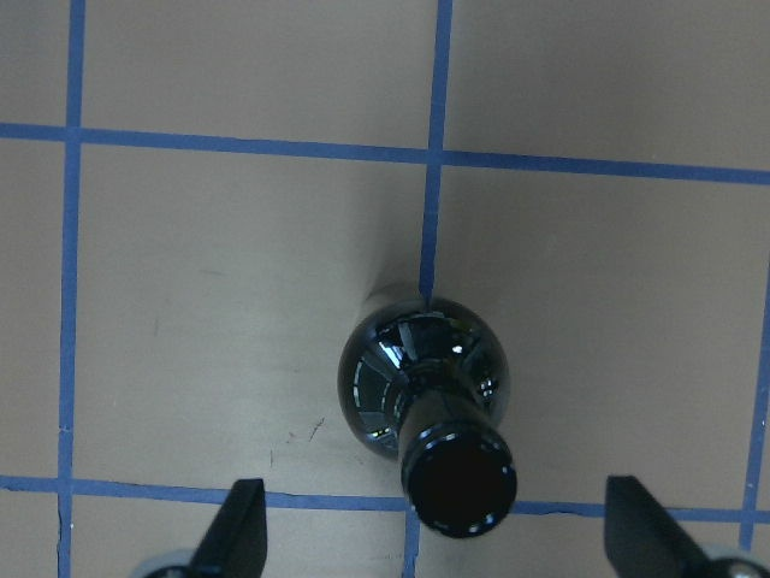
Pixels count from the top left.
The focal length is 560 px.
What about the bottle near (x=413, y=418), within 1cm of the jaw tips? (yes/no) no
